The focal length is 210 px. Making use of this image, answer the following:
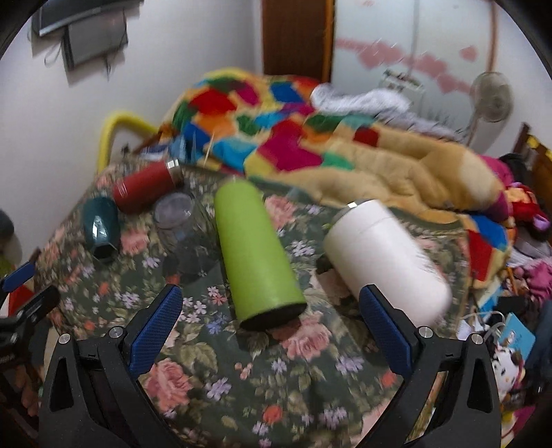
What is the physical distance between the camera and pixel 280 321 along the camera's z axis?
0.633 feet

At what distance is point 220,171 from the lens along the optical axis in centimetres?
54.9

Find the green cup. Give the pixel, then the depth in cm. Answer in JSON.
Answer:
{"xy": [255, 252], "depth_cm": 19.6}

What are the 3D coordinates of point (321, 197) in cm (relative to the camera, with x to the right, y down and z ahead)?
(11.4, -6.6, 45.6)

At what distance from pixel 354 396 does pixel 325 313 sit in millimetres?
102

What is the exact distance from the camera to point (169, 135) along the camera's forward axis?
740mm

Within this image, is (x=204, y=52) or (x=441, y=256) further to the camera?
(x=204, y=52)

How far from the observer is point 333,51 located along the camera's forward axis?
4.413ft

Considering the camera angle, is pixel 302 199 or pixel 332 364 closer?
pixel 332 364

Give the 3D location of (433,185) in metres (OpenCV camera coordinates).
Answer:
(0.417, -0.110, 0.418)

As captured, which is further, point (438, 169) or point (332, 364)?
point (438, 169)

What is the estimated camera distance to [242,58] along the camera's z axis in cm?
188.6

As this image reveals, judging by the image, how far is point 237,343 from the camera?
7.78 inches

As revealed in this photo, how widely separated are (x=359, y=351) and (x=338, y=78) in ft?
6.832

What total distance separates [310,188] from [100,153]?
1.249 metres

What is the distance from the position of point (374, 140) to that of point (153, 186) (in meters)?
0.597

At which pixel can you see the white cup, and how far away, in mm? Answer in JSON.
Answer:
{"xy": [386, 262], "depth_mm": 161}

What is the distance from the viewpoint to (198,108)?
0.615 metres

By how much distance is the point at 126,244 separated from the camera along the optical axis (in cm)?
28.3
